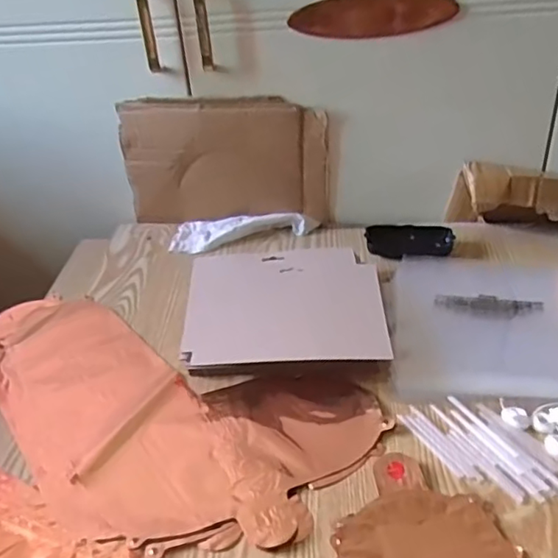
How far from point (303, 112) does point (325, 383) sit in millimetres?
369

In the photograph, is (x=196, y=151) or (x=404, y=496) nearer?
(x=404, y=496)

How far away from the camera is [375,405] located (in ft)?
1.810

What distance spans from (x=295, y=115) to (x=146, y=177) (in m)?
0.232

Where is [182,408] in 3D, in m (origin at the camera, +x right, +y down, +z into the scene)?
(-0.094, 0.126, 0.571)

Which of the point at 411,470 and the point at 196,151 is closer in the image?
the point at 411,470

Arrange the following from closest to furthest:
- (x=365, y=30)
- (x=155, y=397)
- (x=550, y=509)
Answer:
(x=550, y=509) < (x=155, y=397) < (x=365, y=30)

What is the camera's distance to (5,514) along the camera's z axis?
1.586ft

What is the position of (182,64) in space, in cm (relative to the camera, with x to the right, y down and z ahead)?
(-12.3, -27.3, 74.8)

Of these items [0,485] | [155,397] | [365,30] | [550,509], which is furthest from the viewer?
[365,30]

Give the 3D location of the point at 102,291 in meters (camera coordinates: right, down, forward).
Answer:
(-0.224, 0.015, 0.744)

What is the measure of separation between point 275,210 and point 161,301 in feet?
0.742

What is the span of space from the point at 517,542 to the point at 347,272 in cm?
33.2

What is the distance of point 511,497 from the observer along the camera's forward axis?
467 mm

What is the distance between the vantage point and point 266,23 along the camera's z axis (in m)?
0.724

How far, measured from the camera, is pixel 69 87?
94.3 cm

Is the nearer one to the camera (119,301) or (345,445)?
(345,445)

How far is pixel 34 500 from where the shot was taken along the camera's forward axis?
495 millimetres

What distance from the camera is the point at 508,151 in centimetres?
111.5

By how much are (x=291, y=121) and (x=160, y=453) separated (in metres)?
0.452

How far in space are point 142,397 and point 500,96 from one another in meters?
0.812

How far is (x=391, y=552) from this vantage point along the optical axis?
1.412 feet

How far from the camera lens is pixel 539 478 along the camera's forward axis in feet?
1.559
